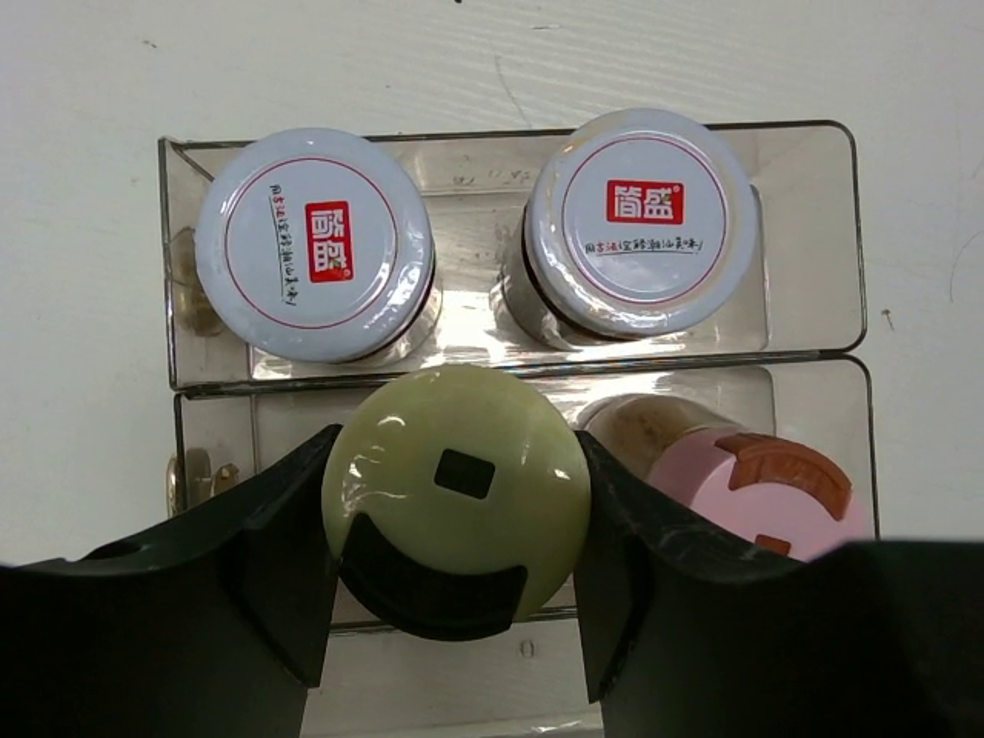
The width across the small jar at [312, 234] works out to 6.1 cm.
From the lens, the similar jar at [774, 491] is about 14.9 cm away.
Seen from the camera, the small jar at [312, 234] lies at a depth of 15.5 cm.
